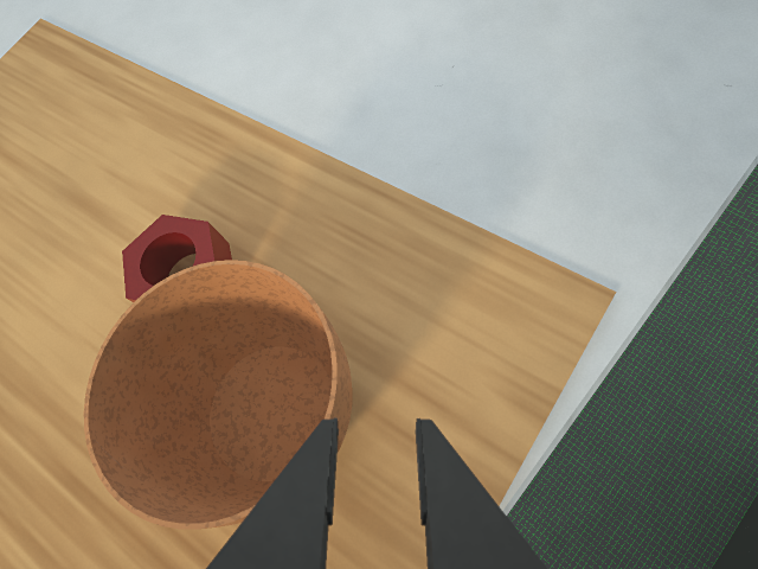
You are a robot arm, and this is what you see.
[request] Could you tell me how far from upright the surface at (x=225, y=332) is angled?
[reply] 22 deg
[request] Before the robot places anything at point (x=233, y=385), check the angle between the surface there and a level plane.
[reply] 0 deg
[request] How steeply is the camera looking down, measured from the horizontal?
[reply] 66 deg
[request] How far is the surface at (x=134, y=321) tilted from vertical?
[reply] 0 deg
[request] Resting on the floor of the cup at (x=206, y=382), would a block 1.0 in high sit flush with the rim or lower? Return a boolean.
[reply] true
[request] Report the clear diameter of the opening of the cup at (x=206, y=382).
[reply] 2.9 in
